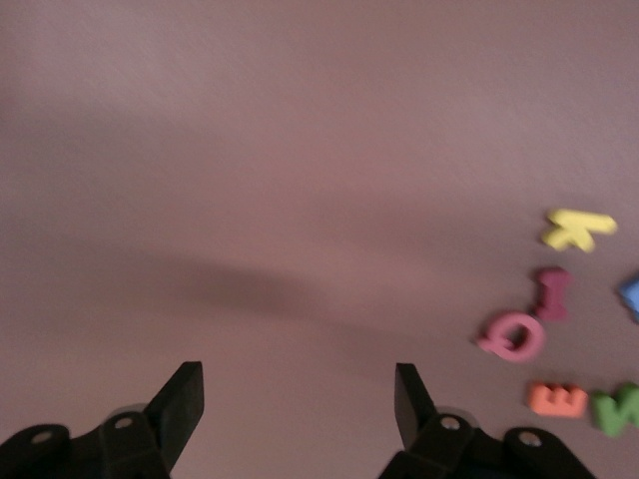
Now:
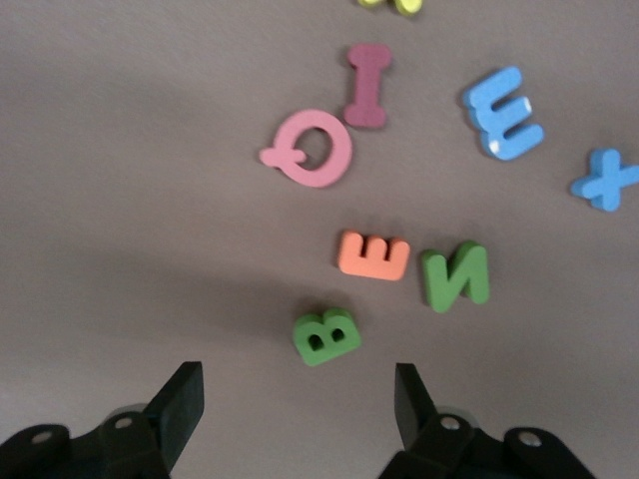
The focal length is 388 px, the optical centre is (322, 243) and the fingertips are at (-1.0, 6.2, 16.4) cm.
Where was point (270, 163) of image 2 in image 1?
[485, 348]
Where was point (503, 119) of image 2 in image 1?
out of view
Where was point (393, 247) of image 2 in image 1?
[573, 394]
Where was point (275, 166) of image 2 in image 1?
[489, 350]
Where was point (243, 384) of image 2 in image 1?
out of view
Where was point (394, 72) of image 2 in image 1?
[575, 286]
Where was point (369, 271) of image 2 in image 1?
[557, 412]
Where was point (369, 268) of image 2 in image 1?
[557, 410]
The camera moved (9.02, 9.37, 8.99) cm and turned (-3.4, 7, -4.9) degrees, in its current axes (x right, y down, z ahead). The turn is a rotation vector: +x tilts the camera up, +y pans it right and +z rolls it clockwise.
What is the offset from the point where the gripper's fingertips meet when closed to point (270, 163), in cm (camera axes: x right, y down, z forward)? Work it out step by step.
In image 1: (485, 348)
Lens distortion: small
Corrected for the turn = (485, 348) rotated by (3.4, -7, 4.9) degrees = (422, 331)
Disparity in y = 331 − 163 = 168 px
Pixels from centre = 331 − 243 = 88 px
Depth = (focal length × move down − pixels from centre × move ahead) / disparity = (388 × 9.37 − 88 × 8.99) / 168 = (3635.56 − 791.12) / 168 = 2844.44 / 168 = 16.9 cm
Right of the camera = (x − centre x) × depth / focal length = (270 − 322) × 16.9 / 388 = -2.3 cm
Down from the camera = (y − centre y) × depth / focal length = (163 − 243) × 16.9 / 388 = -3.5 cm
From the fingertips = (right, down, depth) − fingertips = (-2.3, -3.5, 16.9) − (-1.0, 6.2, 16.4) = (-1.3, -9.7, 0.5) cm
Between the fingers? no
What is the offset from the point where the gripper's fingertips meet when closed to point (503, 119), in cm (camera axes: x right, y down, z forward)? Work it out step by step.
In image 1: out of view, so can't triangulate
Depth by eye ≈ 16.8 cm
Right of the camera = (x − centre x) × depth / focal length = (503 − 322) × 16.8 / 388 = 7.8 cm
Down from the camera = (y − centre y) × depth / focal length = (119 − 243) × 16.8 / 388 = -5.4 cm
From the fingertips = (right, down, depth) − fingertips = (7.8, -5.4, 16.8) − (-1.0, 6.2, 16.4) = (8.8, -11.6, 0.4) cm
Between the fingers? no
